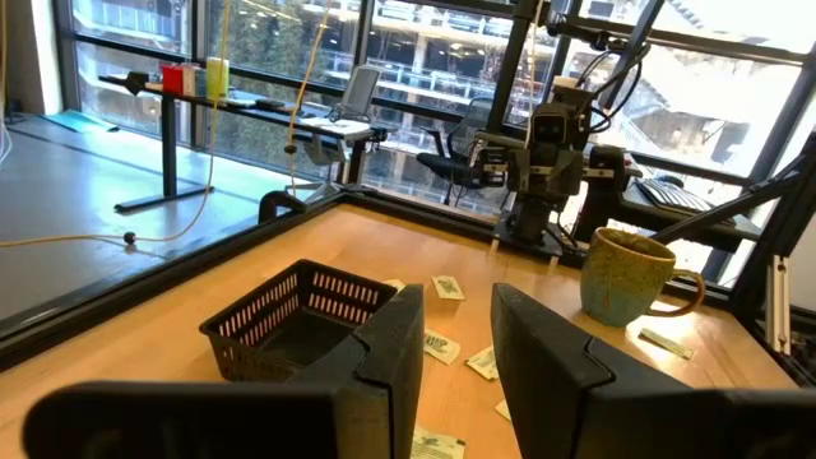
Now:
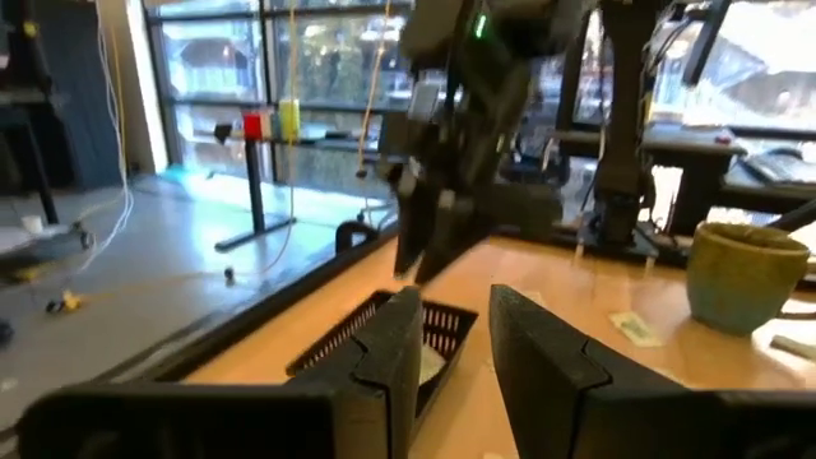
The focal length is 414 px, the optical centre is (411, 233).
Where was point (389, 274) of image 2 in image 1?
[313, 247]
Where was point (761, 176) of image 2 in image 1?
[650, 197]
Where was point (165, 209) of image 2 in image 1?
[53, 159]
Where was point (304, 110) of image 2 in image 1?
[233, 73]
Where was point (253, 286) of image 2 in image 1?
[158, 253]
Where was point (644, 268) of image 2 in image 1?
[548, 265]
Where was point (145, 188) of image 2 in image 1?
[30, 131]
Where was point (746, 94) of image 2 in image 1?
[649, 127]
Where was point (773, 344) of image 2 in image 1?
[640, 336]
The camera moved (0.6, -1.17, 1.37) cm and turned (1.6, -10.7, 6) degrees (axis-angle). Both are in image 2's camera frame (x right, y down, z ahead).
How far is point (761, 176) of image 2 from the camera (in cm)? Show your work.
In image 1: (650, 197)
Lens distortion: small
With the camera's turn undone = (650, 197) rotated by (-1.6, 10.7, -6) degrees = (760, 172)
Parallax in y = 172 - 176 = -4 px, too small to triangulate
Estimated depth ~ 92.6 cm
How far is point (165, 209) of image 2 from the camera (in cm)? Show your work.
In image 1: (53, 159)
Lens distortion: small
With the camera's turn undone = (53, 159) rotated by (-1.6, 10.7, -6) degrees = (167, 209)
Parallax in x = 167 - 165 = 2 px, too small to triangulate
Estimated depth ~ 356.6 cm
